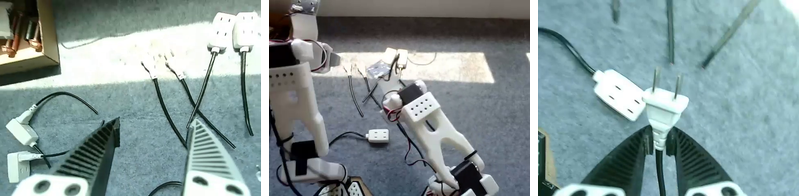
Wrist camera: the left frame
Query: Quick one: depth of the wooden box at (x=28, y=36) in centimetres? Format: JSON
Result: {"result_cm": 33}
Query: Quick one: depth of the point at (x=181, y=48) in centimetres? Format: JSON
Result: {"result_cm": 31}
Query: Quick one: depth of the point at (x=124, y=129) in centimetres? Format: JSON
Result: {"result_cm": 31}
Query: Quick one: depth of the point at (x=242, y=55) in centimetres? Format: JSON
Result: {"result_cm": 29}
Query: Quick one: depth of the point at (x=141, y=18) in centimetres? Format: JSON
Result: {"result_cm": 32}
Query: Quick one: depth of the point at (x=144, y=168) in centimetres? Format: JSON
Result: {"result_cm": 30}
